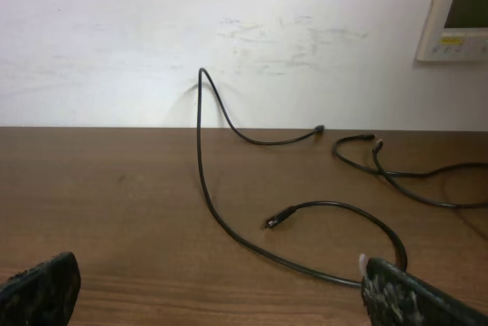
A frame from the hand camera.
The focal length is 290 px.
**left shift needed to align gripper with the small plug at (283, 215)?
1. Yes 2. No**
2

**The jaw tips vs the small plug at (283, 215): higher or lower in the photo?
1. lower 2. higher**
1

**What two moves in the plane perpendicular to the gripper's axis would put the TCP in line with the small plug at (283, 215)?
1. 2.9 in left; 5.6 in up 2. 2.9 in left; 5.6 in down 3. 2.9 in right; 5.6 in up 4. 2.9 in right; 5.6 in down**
4

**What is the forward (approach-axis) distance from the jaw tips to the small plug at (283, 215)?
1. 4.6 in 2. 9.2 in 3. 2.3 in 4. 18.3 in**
2

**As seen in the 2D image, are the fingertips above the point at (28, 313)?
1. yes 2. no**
1

